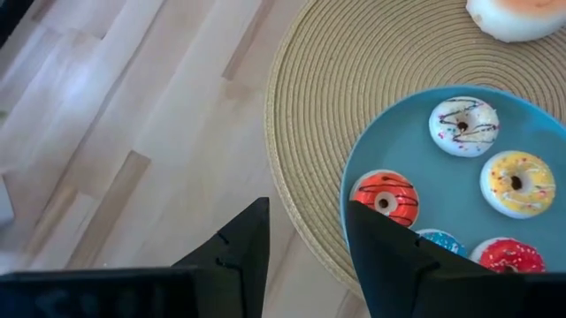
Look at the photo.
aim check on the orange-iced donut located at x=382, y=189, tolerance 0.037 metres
no

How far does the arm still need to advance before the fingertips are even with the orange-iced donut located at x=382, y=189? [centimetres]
9.3 centimetres

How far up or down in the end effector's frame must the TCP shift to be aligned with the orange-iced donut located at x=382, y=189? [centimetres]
down 3.5 centimetres

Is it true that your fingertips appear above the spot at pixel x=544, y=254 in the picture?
yes

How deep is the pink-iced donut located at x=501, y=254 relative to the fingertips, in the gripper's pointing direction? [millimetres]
67 millimetres

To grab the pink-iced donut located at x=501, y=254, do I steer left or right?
right

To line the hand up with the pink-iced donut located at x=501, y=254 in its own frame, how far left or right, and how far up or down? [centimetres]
right 14.0 centimetres and down 7.3 centimetres

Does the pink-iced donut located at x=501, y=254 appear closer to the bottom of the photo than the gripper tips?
yes

